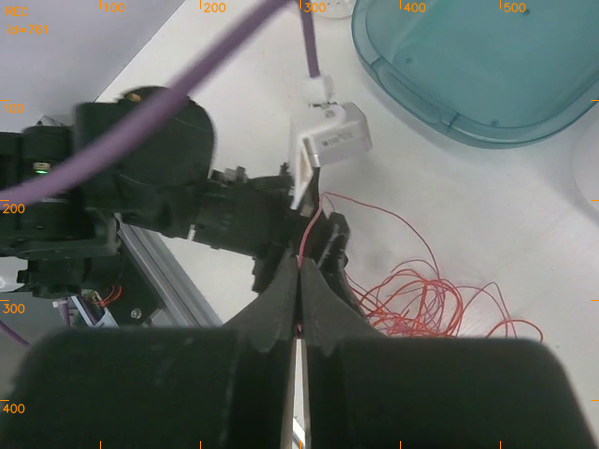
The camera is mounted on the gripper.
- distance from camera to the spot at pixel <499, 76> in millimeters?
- 408 mm
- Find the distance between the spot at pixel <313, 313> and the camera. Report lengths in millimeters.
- 89 mm
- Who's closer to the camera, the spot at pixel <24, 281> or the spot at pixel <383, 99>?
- The spot at pixel <24, 281>
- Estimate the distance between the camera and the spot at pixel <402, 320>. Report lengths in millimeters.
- 394 mm
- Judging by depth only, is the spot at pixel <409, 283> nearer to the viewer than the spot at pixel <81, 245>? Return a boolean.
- False
